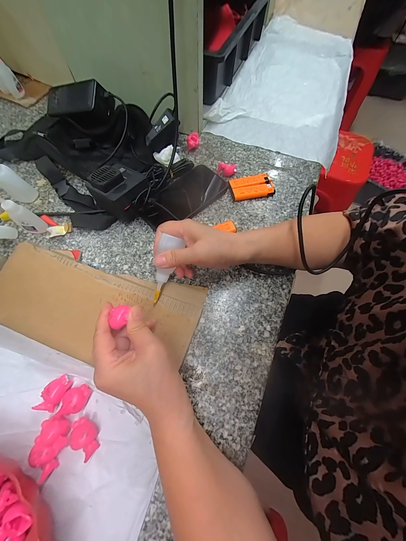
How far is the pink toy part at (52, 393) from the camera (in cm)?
22.8
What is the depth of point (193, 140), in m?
0.412
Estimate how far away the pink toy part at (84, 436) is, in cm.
21.6
